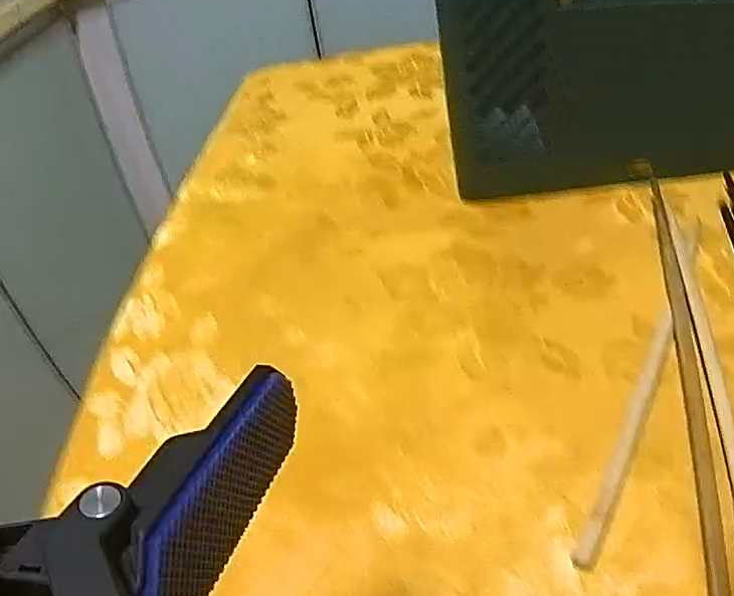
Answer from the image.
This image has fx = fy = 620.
I need to know which of the spot at pixel <567, 302> and the spot at pixel <602, 211> is farther from the camera.
=> The spot at pixel <602, 211>.
which one is more distant the spot at pixel <696, 503> or the spot at pixel <489, 223>
=> The spot at pixel <489, 223>.
Distance from camera: which is greater, the spot at pixel <94, 429> or the spot at pixel <40, 480>?
=> The spot at pixel <40, 480>.
Tell me how far into the scene the spot at pixel <512, 504> sits, measured from the camera.
=> About 20.8 cm.
how far is it the spot at pixel <602, 211> to the spot at pixel <489, 223>
=> About 6.3 cm.
Distance from the spot at pixel <94, 429> to the spot at pixel <40, 480>?
=> About 64.3 cm.
how far the spot at pixel <567, 302> from the spot at pixel <512, 504>
=> About 10.6 cm.
